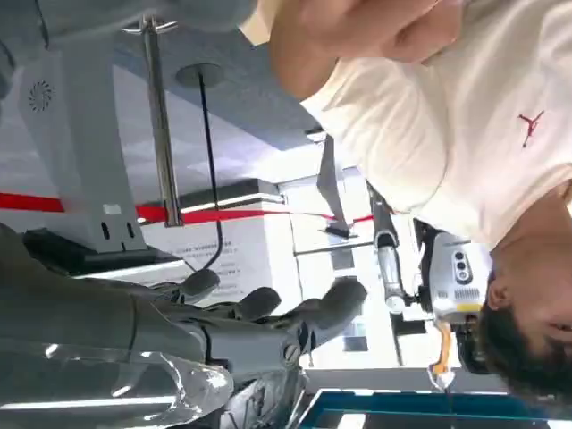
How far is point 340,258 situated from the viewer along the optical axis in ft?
22.368

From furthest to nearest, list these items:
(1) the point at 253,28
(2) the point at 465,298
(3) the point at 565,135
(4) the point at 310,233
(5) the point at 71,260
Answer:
(4) the point at 310,233
(2) the point at 465,298
(5) the point at 71,260
(3) the point at 565,135
(1) the point at 253,28

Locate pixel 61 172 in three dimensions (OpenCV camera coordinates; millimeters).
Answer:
(-635, -118, 1034)

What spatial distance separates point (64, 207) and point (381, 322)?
20.553 ft

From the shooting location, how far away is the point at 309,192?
6.901 meters

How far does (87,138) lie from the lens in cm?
107.2

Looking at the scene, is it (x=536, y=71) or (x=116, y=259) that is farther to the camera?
(x=116, y=259)

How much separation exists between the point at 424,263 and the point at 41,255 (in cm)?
159.6

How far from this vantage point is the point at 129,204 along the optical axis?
46.19 inches

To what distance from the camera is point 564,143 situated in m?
0.685

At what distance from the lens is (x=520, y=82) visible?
0.646 meters

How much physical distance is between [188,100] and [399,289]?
1.874 meters

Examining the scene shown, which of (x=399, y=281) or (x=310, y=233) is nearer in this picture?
(x=399, y=281)

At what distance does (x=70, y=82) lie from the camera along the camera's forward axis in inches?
41.67

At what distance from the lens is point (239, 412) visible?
283.3 centimetres

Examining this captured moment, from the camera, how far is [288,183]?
7.061 meters

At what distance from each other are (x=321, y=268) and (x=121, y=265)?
599.4 cm

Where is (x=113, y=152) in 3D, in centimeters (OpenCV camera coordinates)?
(-54.0, -19.4, 116.0)

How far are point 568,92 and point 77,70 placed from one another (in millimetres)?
1183

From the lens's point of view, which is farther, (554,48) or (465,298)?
(465,298)

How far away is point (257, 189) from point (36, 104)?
5381 millimetres

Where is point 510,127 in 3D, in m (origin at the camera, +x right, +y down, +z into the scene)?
(0.362, -0.141, 0.659)

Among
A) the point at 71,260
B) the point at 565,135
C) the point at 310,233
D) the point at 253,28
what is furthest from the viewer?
the point at 310,233
